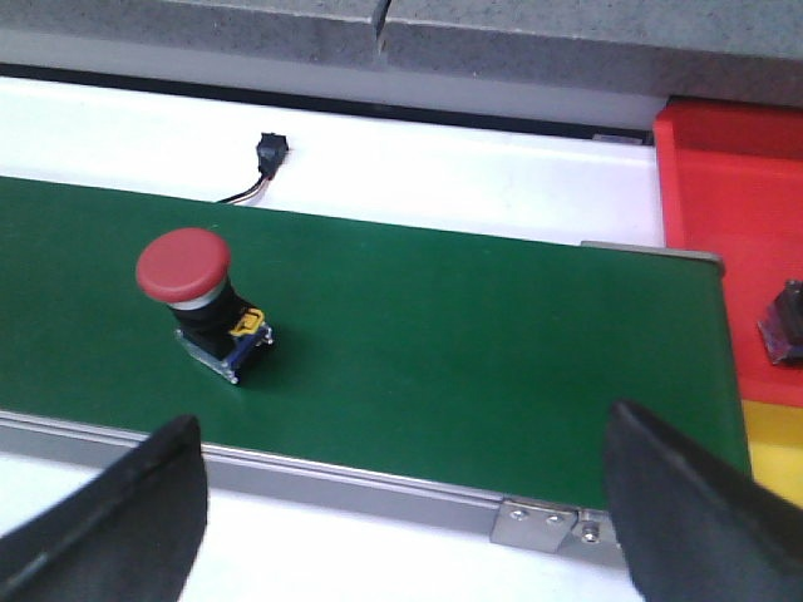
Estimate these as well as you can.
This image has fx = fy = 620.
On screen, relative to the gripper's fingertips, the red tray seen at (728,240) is higher.
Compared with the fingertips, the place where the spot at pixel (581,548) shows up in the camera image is lower.
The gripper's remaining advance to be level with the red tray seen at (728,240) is 328 millimetres.
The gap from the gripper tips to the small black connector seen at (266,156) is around 409 millimetres.
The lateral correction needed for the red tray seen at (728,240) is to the right.
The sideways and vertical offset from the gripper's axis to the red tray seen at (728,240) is 228 millimetres to the right and 53 millimetres down.
